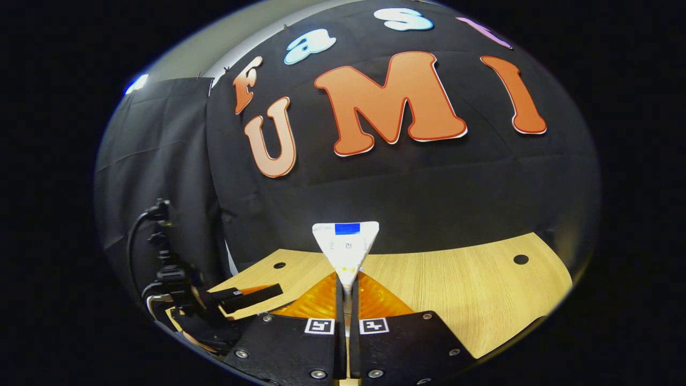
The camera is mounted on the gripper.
Question: Along the viewing direction, how far away is pixel (443, 239) in millimeters?
Answer: 426 mm

Question: From the camera, how far is the paste at (346, 248) in millimeters?
Answer: 129 mm

Question: What's the 3D distance the paste at (346, 248) to the desk at (455, 290) in millimeters?
Answer: 353 mm

Question: How far off is pixel (443, 239) from pixel (232, 146) in millimeters?
Answer: 926 mm

Question: Tell me the distance from the viewpoint to the desk at (455, 290). I need it in millimeters.
Answer: 273 mm

Question: From the camera, how far is pixel (232, 146) in millimeters?
Answer: 624 mm

Question: Could you work out the distance between pixel (258, 204) and pixel (385, 266) in millimeters?
Answer: 570 mm

